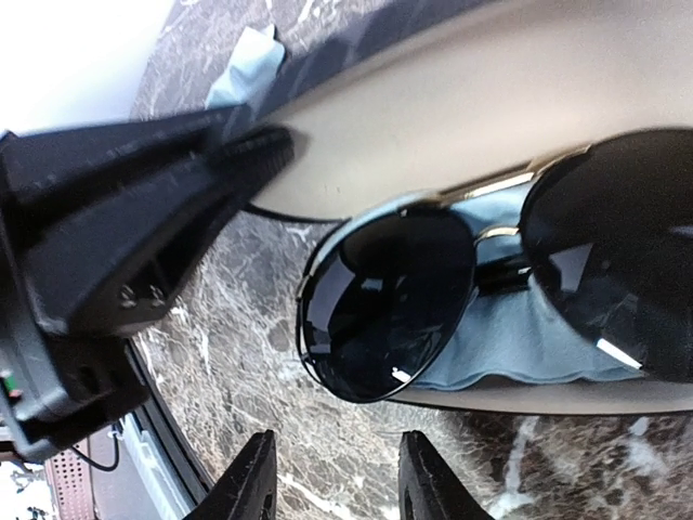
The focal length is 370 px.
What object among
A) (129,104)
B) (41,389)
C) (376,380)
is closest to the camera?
(41,389)

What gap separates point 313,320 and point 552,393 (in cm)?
7.9

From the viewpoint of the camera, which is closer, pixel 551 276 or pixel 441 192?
pixel 551 276

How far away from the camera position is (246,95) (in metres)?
0.195

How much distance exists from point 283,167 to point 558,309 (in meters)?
0.083

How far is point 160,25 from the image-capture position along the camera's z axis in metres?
0.478

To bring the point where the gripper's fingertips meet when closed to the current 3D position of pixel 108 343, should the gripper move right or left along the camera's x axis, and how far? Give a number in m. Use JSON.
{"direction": "left", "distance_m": 0.066}

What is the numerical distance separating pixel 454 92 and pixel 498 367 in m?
0.068

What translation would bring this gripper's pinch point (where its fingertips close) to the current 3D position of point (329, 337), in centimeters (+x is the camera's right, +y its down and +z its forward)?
(-0.3, -2.7, 2.7)

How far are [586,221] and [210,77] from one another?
0.989 ft

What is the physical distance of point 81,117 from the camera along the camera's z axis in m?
0.459

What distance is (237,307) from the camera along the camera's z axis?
20.4cm

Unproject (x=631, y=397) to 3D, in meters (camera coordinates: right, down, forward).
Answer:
(0.065, 0.030, 0.060)

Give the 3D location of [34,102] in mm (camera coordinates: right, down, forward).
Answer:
(-466, -244, 403)

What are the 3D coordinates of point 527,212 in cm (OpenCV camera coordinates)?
(4.6, -1.2, 8.1)

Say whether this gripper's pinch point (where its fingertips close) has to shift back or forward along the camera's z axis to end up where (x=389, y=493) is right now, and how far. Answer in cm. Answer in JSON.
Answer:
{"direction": "forward", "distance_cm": 3.0}

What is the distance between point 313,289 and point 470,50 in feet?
0.291

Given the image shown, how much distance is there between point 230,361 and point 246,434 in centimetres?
4.4

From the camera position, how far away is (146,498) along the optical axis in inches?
11.69

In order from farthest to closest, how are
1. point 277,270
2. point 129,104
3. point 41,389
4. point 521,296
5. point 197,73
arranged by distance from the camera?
1. point 129,104
2. point 197,73
3. point 277,270
4. point 521,296
5. point 41,389

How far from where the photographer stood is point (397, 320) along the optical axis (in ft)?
0.342

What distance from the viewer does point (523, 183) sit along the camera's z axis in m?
0.083

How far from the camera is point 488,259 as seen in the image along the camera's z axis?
89 millimetres

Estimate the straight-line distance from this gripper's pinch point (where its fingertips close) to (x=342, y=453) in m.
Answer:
0.056

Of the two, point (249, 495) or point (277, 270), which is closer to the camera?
point (249, 495)

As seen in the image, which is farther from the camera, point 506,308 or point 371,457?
point 371,457

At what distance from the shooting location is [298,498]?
15.6cm
